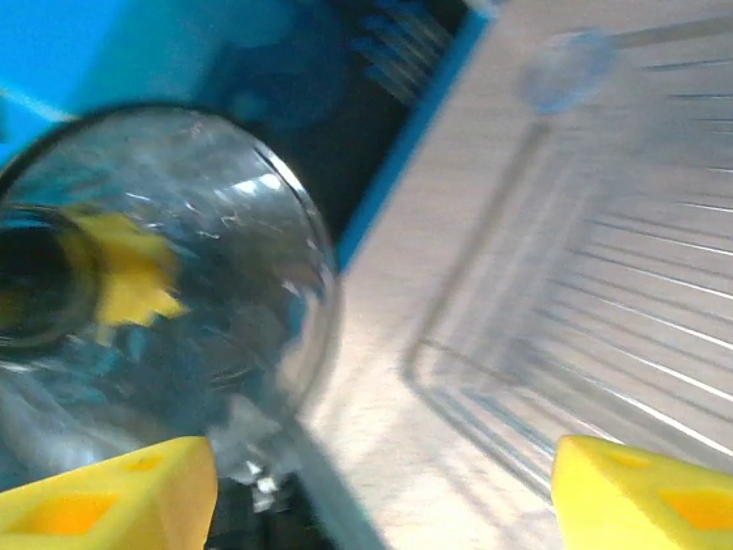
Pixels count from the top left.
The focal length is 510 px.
### How far does the camera sit from the spot at pixel column 216, row 80 in centimeters?
67.8 centimetres

### Check whether the camera can see a dish rack.
Yes

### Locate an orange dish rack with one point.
No orange dish rack in this image

### Is the spot at pixel column 555, row 246 or is the spot at pixel column 597, row 326 the farther one from the camera?
The spot at pixel column 555, row 246

